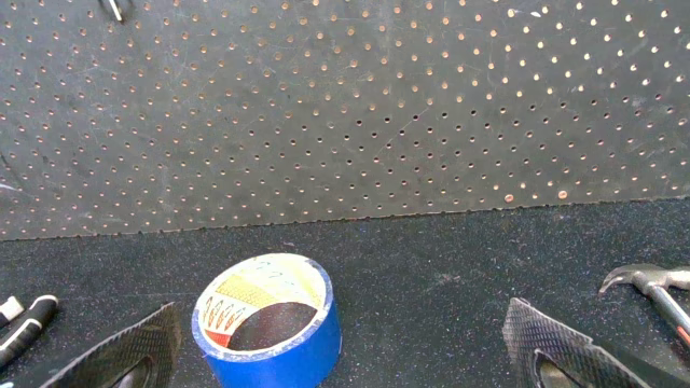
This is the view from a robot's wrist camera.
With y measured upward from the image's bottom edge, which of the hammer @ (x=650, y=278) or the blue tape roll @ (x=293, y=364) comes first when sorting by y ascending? the blue tape roll
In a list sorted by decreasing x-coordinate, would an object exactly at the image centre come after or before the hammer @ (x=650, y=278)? after
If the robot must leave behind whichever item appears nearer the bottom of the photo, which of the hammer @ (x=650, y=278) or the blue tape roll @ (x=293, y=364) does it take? the hammer
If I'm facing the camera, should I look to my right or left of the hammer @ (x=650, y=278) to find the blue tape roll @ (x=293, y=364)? right
